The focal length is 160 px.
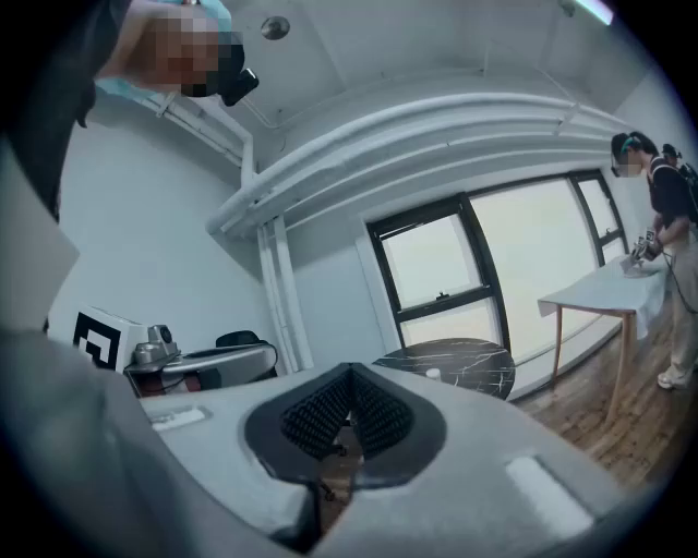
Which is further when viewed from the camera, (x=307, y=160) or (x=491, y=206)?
(x=491, y=206)

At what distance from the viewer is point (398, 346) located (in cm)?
113.8

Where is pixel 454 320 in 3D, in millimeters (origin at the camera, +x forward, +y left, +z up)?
(1310, -918, -358)

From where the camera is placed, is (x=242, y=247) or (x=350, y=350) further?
(x=242, y=247)

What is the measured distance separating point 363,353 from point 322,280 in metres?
0.666

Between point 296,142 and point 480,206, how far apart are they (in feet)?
6.158

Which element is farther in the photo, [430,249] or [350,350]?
[430,249]

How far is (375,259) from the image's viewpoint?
1331 millimetres

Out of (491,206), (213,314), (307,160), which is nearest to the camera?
(307,160)

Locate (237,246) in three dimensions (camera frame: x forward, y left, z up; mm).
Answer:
(1352, 1072, 320)

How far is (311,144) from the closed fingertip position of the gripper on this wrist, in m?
1.085

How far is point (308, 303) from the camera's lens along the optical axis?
53.66 inches

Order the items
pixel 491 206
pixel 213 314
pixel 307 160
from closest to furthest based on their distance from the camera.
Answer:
pixel 307 160, pixel 213 314, pixel 491 206

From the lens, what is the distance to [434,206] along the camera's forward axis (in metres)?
1.320

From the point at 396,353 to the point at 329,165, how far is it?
135.0 cm

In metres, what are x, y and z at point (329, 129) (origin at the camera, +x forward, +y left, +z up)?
(1.198, 0.198, 1.406)

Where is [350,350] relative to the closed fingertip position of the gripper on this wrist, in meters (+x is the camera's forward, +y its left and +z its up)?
(1.130, -0.002, -0.495)

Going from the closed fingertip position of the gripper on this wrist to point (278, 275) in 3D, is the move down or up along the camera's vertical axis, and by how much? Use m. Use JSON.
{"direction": "up", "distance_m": 0.098}

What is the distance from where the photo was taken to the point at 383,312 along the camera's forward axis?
116.7 cm

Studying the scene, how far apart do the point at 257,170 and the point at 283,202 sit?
91.1cm

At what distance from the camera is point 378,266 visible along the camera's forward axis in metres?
1.440

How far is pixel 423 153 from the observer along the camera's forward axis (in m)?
0.999

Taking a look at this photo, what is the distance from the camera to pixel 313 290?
53.18 inches

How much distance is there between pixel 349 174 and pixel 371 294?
0.860 metres

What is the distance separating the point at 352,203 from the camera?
1266mm

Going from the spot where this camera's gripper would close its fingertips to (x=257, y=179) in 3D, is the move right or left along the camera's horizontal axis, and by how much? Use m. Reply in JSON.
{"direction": "left", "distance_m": 0.588}

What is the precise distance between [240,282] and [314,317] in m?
0.734
